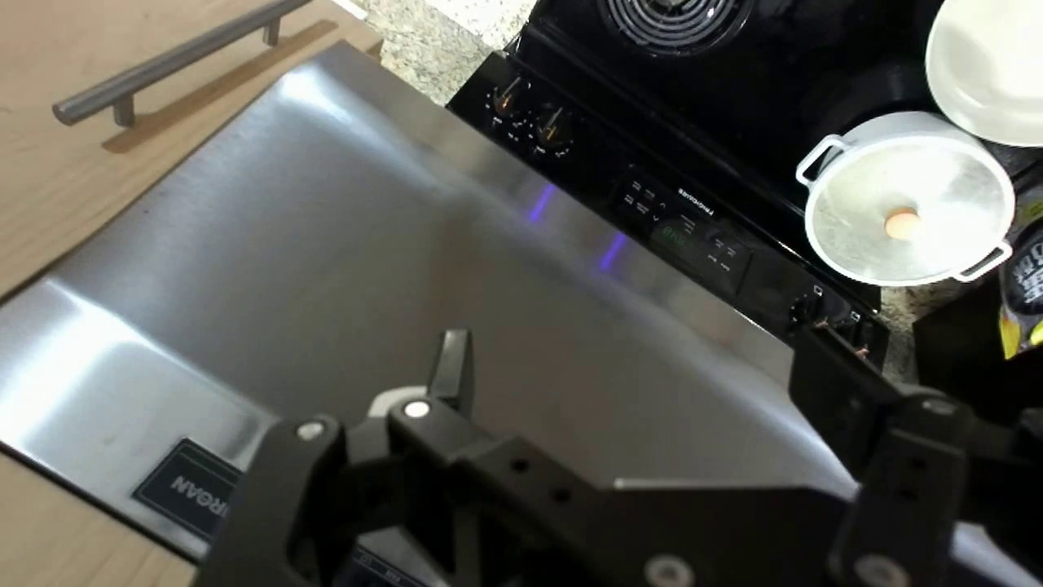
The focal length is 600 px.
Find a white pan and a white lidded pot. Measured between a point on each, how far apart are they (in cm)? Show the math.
White pan: pixel (995, 64), depth ~ 78.6 cm
White lidded pot: pixel (908, 199), depth ~ 84.5 cm
Offset across the image ~ 18.3 cm
Depth offset = 84.5 - 78.6 = 5.9 cm
Distance = sqrt(offset across the image**2 + depth offset**2) = sqrt(18.3**2 + 5.9**2) = 19.2 cm
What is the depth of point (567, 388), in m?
0.252
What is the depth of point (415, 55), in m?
0.991
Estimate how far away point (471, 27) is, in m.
1.092
